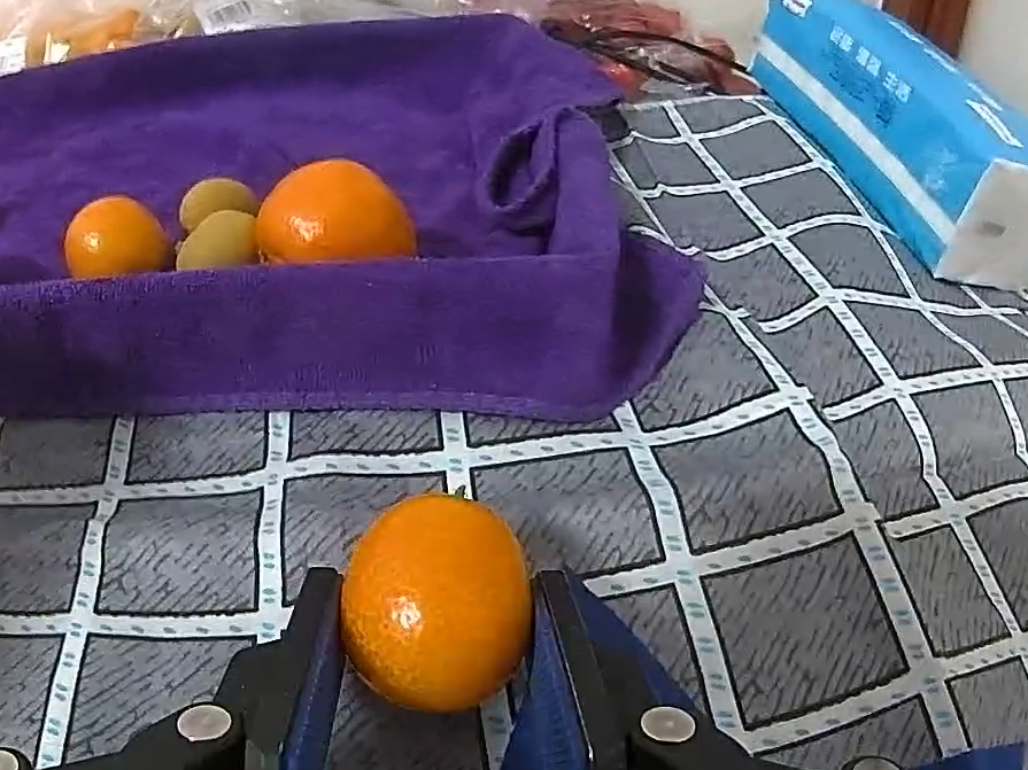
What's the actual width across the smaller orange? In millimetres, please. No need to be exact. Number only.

30

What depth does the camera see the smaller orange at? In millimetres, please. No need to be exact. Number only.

102

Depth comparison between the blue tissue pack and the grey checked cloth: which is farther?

blue tissue pack

